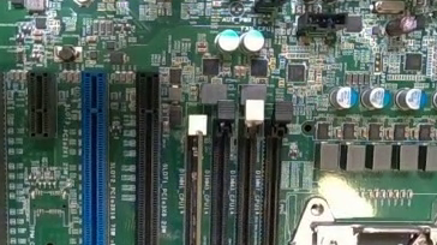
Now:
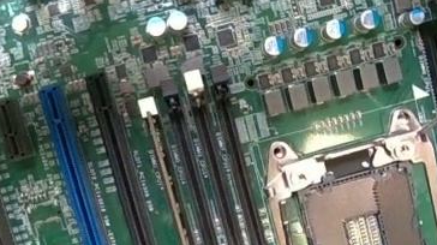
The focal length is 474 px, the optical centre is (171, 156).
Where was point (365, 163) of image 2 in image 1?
out of view
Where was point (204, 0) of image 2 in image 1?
[286, 27]
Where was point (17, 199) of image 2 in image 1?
[23, 180]
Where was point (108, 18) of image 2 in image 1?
[178, 16]
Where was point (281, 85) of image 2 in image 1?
[339, 140]
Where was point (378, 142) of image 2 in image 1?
[423, 229]
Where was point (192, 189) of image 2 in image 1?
[214, 222]
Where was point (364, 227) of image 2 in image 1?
out of view
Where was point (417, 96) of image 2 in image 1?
out of view
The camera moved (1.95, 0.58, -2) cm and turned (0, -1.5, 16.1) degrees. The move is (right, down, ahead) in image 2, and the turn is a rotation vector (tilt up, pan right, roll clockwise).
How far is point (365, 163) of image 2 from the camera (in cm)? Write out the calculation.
Same point in image 1: out of view, so can't triangulate
Depth ≈ 20.9 cm
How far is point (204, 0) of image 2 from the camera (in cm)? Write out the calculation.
Same point in image 1: (286, 27)
Lens distortion: small
Corrected for the turn = (286, 27) rotated by (0, 1.5, -16.1) degrees = (258, -2)
Parallax in x = 258 − 204 = 54 px
Pixels from centre = 258 − 171 = 87 px
Depth = (focal length × move right − pixels from centre × move ahead) / parallax = (474 × 1.95 − 87 × (-2)) / 54 = (924.3 − (-174)) / 54 = 1098.3 / 54 = 20.3 cm
